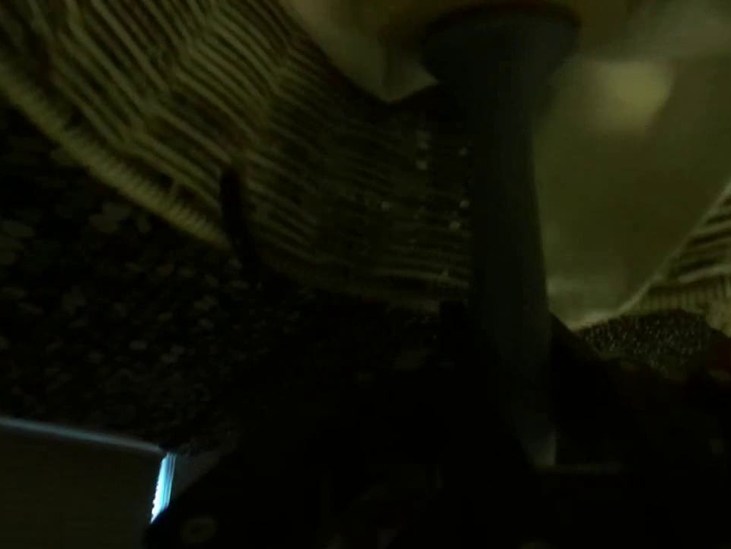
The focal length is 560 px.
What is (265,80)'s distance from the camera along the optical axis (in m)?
0.22

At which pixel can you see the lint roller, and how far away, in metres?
(506,191), 0.142 metres

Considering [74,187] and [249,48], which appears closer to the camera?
[249,48]

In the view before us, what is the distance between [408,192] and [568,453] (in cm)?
13.4

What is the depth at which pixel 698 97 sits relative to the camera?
0.17 meters

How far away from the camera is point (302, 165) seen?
22.2 cm

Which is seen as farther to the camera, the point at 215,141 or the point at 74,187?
the point at 74,187

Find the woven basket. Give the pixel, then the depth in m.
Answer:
(84, 149), 0.160 m

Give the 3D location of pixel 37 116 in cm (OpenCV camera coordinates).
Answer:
(-8.5, -4.1, 15.0)

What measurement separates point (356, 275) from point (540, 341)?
9.6 centimetres

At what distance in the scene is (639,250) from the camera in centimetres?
18.8

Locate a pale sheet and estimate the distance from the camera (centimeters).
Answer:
[662,199], 18.3 centimeters

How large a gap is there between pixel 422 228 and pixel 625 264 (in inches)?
3.09

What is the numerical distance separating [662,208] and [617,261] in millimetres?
23

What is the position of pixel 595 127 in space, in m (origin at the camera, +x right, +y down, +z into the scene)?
(0.079, -0.051, 0.190)

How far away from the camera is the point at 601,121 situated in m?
0.19

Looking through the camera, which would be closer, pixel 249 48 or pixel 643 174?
pixel 643 174

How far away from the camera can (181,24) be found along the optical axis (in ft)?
0.63

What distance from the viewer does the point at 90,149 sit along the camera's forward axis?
161mm

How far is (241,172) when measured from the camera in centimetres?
20.2
